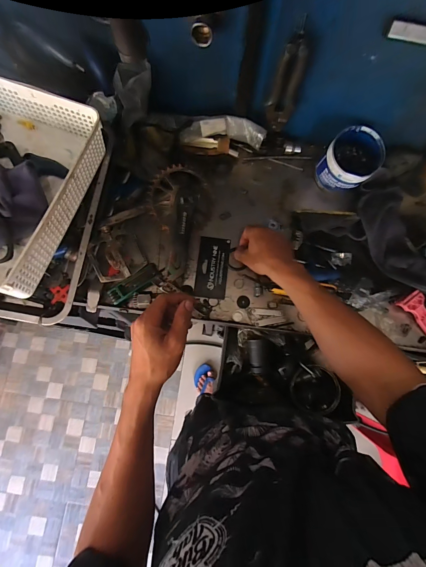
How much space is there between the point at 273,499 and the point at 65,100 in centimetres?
61.2

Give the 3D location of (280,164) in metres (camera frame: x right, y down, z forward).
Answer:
(0.150, -0.266, 0.650)

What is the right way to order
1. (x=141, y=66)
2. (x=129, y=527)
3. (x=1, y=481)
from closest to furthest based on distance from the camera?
(x=129, y=527) → (x=141, y=66) → (x=1, y=481)

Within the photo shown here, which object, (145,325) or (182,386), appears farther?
(182,386)

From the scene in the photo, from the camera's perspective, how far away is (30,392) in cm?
131.5

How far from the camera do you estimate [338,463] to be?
28.6cm

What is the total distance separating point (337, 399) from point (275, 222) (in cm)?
39.3

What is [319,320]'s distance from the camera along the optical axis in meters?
0.423

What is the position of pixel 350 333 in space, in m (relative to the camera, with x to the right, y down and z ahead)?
(0.184, 0.067, 0.388)

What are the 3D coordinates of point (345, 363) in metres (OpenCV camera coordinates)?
(0.181, 0.109, 0.395)

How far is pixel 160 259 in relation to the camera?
0.579 meters

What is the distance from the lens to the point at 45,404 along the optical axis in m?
1.301

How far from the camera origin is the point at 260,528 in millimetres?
228

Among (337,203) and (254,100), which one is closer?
(254,100)

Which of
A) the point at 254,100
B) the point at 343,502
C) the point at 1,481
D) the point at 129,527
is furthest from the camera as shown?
the point at 1,481

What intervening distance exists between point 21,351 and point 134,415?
129.2 centimetres

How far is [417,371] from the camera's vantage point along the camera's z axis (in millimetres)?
342

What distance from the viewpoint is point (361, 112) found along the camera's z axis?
0.567 meters

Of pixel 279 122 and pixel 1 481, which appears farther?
pixel 1 481

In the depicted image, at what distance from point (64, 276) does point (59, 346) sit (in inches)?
38.74

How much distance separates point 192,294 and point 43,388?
1.137m

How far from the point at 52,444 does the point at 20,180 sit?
1.277m

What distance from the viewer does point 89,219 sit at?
51.4cm
